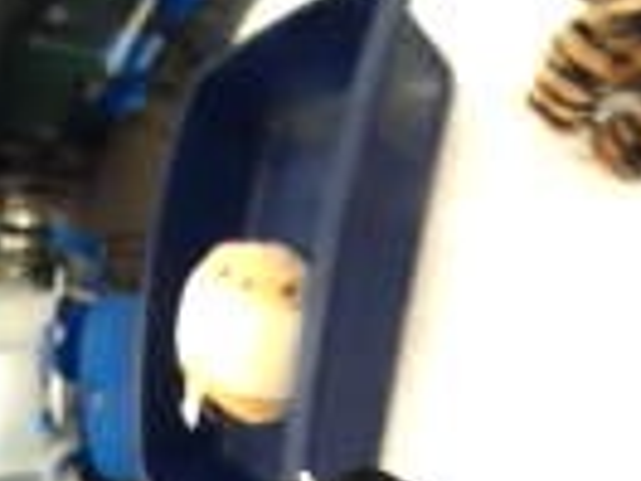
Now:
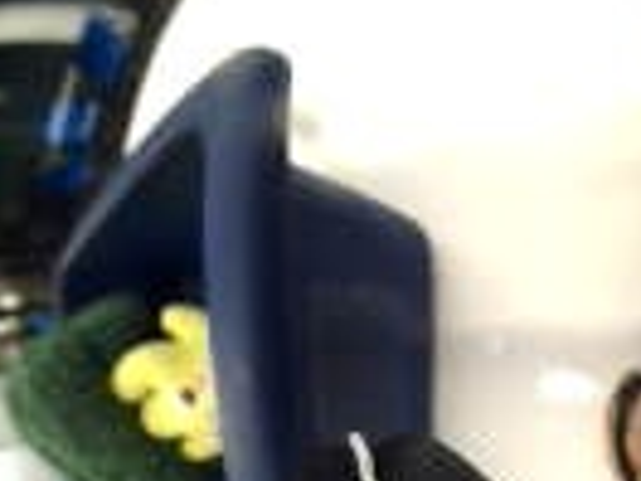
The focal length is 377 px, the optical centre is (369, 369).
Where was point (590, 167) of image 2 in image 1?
[543, 49]
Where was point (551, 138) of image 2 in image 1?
[524, 37]
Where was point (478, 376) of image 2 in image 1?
[463, 154]
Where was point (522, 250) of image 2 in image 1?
[499, 87]
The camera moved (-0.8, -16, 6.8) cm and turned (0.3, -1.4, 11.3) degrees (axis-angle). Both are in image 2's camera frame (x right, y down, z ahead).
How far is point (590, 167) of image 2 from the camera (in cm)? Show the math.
In image 1: (543, 49)
Lens distortion: too large to triangulate
Estimated depth ≈ 12.5 cm
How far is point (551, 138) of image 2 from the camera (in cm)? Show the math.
In image 1: (524, 37)
Lens distortion: too large to triangulate
Estimated depth ≈ 13.2 cm
